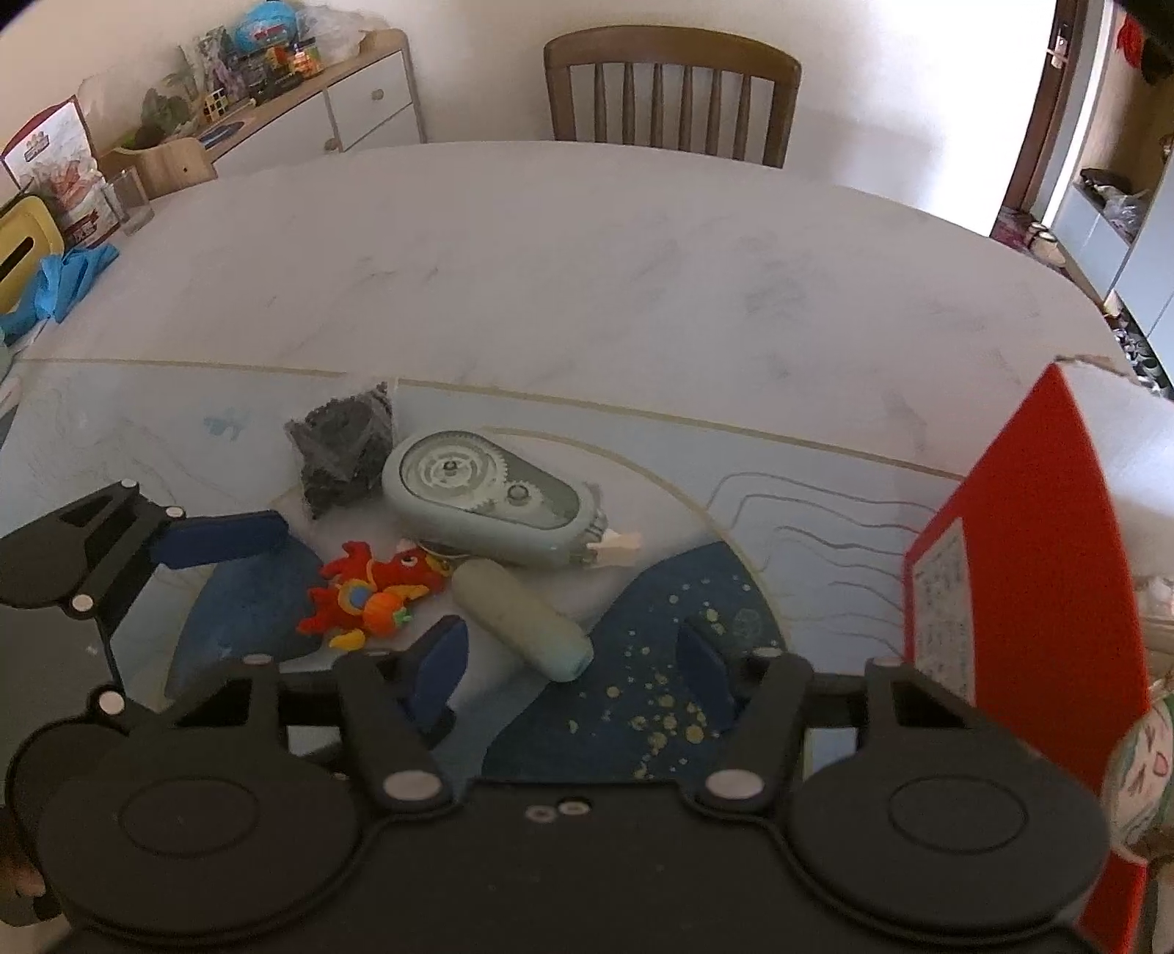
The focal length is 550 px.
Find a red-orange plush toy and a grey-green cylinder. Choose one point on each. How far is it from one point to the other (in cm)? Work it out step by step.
Red-orange plush toy: at (371, 593), depth ≈ 17.9 cm
Grey-green cylinder: at (522, 615), depth ≈ 16.6 cm
Difference across the image ≈ 5.4 cm
Depth difference = 17.9 − 16.6 = 1.3 cm
Total distance = √(difference across the image² + depth difference²) = √(5.4² + 1.3²) = 5.6 cm
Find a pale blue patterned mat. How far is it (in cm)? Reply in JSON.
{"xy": [221, 456], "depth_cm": 23.5}
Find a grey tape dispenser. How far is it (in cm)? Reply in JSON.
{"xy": [489, 500], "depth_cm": 18.9}
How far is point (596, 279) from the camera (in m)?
0.285
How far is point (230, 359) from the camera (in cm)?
27.5
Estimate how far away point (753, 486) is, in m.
0.210
